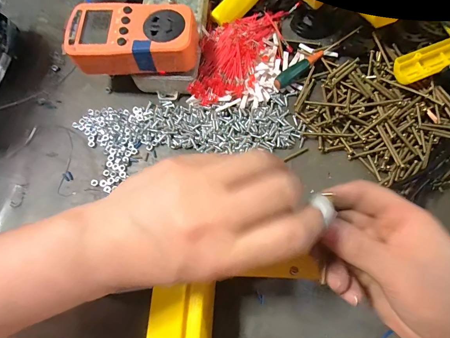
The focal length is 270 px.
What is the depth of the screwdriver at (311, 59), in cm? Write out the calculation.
Edge pixels: (275, 88), (357, 28)
True size across the line of sight ≈ 12.5 cm
Size in the image = √((357 - 275)² + (88 - 28)²) = 102 px
Distance = focal length × true size / size in the image = 270 × 12.5 / 102 = 33.1 cm
